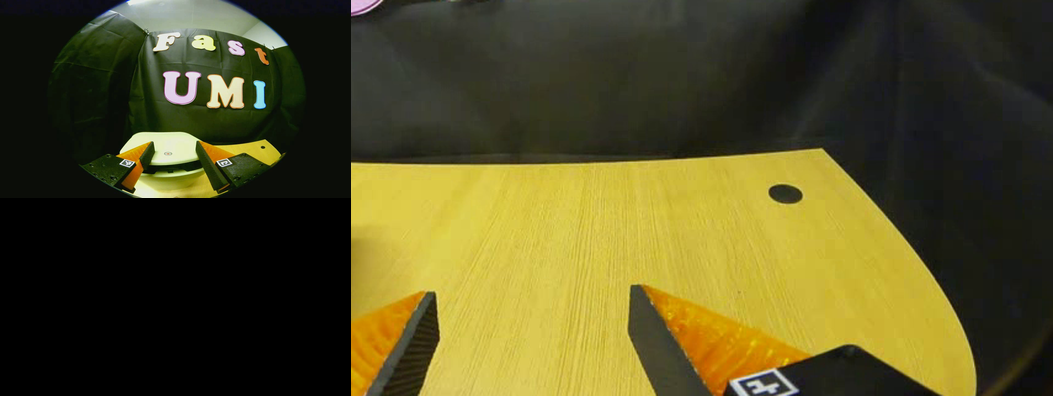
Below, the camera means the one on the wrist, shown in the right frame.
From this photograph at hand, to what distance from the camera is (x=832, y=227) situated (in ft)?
1.537

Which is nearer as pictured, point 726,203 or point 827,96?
point 726,203

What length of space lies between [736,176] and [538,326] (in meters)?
0.359

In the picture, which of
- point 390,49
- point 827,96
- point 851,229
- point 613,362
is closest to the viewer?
point 613,362

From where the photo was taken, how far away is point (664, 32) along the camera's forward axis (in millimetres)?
652

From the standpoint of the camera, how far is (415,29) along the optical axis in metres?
0.543

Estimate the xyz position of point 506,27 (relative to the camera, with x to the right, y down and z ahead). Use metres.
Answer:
(-0.318, -0.340, 0.587)

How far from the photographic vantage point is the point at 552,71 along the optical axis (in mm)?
647

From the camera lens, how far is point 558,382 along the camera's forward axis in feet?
0.870

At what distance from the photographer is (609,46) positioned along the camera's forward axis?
64.4 cm

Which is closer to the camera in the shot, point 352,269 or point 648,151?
point 352,269

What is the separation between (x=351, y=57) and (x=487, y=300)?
67.9 cm

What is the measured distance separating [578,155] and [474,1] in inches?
15.15

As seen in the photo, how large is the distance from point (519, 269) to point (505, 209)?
0.130 meters

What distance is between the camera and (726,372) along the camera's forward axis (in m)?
0.104

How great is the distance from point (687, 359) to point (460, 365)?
248mm

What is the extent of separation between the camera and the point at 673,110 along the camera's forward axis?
0.730 m

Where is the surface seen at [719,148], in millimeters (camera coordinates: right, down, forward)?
(37, -106, 792)

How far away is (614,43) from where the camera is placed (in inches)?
25.32

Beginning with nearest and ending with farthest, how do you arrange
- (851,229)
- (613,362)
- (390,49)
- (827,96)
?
(613,362) < (851,229) < (390,49) < (827,96)

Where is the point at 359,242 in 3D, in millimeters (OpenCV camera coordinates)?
(-389, 75, 351)

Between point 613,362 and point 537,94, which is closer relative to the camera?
point 613,362

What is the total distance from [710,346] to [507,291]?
291 mm
